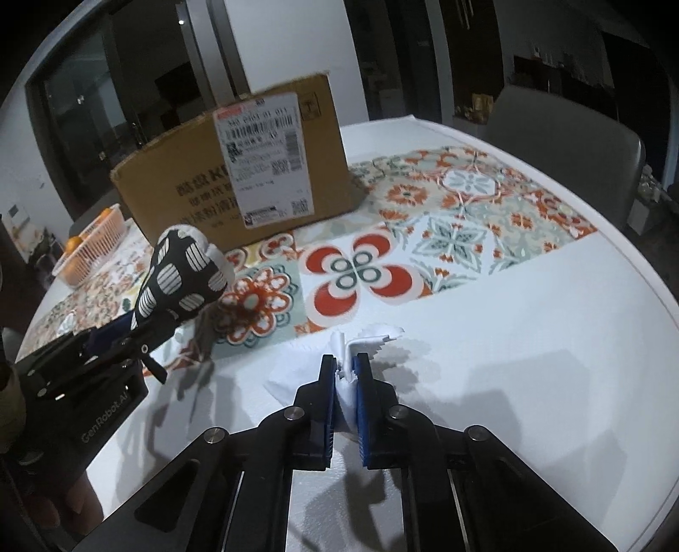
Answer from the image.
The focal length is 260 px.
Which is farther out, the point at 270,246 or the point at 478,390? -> the point at 270,246
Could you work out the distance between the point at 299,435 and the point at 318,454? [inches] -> ~0.4 inches
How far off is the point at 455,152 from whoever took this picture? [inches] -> ~14.1 inches
